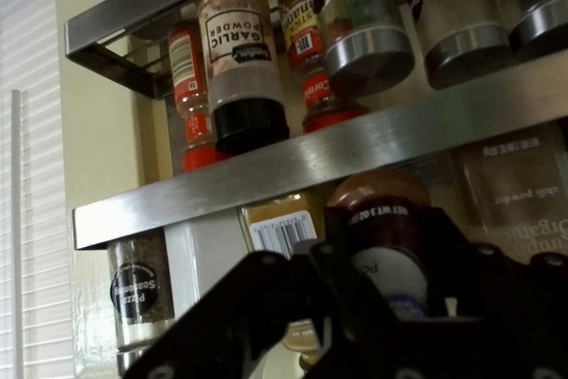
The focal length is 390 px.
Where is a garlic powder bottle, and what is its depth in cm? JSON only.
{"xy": [243, 69], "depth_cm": 21.1}
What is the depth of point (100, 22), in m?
0.240
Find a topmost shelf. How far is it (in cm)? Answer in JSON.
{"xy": [297, 163], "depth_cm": 17.8}
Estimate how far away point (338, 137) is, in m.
0.172
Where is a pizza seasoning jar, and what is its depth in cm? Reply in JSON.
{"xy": [141, 289], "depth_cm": 22.4}
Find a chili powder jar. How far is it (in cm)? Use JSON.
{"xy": [517, 200], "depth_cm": 15.6}
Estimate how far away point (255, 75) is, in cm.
21.2
